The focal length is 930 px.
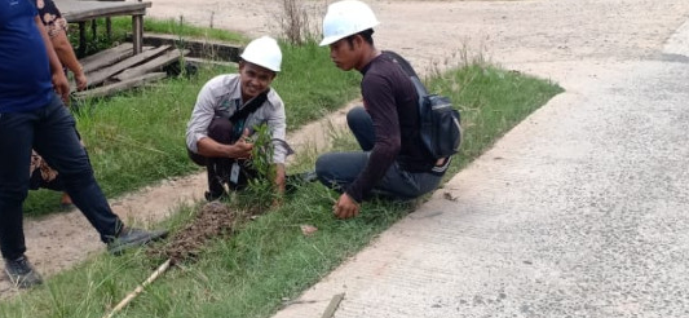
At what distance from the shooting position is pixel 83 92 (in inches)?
294

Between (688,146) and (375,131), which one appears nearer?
(375,131)

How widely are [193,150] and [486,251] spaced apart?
5.60 feet

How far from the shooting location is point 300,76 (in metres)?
8.44

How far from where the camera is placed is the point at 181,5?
14736 mm

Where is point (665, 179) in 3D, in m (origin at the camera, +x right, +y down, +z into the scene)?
(1.82, 0.11, 5.51)

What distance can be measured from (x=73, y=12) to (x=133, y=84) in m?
0.88

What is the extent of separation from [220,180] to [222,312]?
5.29 feet

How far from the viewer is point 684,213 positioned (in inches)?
194

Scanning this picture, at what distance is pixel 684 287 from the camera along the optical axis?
158 inches

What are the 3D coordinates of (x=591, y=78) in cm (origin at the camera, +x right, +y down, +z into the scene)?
(219, -73, 852)

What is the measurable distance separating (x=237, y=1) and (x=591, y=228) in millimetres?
11167

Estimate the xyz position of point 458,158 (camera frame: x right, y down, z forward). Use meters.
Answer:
(0.71, -0.01, 5.91)

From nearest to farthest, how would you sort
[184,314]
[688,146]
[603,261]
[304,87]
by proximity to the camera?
1. [184,314]
2. [603,261]
3. [688,146]
4. [304,87]

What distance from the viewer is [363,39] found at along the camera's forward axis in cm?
447

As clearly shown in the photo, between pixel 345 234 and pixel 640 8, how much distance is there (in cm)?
968

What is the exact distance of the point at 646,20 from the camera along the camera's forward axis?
39.1 ft

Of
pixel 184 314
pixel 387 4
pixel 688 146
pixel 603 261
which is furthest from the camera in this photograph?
pixel 387 4

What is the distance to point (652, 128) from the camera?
664 cm

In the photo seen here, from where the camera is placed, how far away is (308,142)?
650 centimetres

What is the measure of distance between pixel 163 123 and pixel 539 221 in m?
3.21

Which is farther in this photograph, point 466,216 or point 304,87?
point 304,87

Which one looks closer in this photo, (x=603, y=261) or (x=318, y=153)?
(x=603, y=261)
